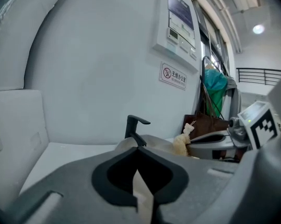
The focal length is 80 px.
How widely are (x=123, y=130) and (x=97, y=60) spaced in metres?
0.353

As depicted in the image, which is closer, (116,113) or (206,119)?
(116,113)

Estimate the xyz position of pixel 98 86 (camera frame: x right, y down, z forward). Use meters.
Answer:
(-0.179, -0.110, 0.302)

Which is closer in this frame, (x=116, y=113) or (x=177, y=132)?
(x=116, y=113)

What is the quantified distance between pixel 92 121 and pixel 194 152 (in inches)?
14.83

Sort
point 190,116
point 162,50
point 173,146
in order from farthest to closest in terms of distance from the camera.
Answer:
point 190,116
point 162,50
point 173,146

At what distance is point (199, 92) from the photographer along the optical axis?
1.821 feet

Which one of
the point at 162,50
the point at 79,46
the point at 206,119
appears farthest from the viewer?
the point at 206,119

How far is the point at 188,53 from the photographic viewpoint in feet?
1.398

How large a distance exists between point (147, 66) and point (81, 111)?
385 mm

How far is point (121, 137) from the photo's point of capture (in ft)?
1.290

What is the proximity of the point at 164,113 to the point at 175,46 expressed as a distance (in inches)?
16.91

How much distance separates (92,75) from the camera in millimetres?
281

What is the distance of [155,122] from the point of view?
472 mm

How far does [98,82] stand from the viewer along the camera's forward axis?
11.76 inches

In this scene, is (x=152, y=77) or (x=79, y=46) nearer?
(x=79, y=46)

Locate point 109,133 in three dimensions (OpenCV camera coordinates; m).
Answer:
(-0.151, 0.104, 0.364)

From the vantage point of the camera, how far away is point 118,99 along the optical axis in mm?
353

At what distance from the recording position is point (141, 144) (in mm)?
231

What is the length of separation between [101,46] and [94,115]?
1.023 feet

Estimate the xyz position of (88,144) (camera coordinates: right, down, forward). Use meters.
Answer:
(-0.250, 0.158, 0.326)

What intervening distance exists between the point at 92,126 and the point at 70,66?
28.3 centimetres

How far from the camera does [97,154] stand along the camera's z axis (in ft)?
0.929
